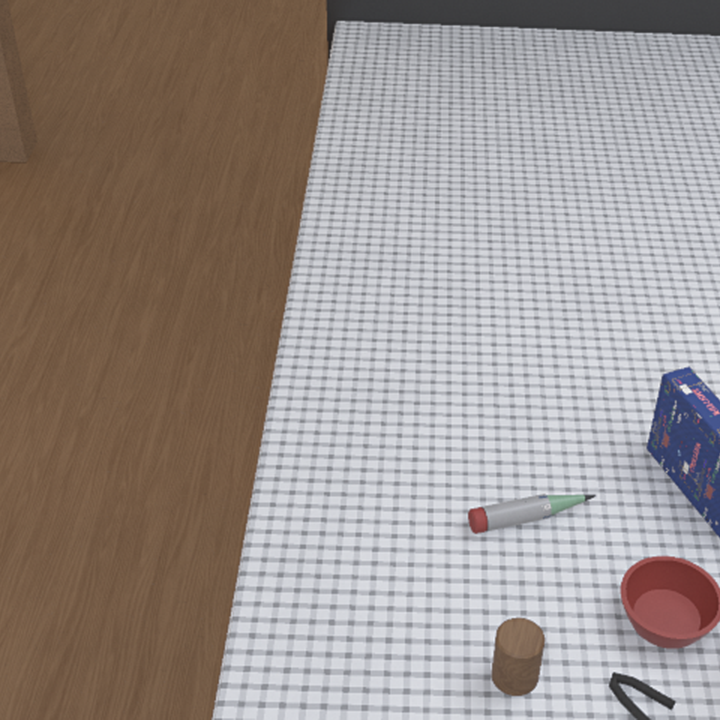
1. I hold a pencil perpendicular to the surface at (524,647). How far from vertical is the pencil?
Around 1°
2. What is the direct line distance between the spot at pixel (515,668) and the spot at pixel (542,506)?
Around 5.2 inches
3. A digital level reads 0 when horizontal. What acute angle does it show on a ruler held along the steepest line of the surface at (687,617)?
Around 0°
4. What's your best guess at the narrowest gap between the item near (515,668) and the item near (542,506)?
Around 3.5 inches
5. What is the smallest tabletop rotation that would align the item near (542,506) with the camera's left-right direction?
Around 14°
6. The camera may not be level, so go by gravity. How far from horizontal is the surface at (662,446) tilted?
Around 90°
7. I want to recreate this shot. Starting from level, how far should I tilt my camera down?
Around 41°
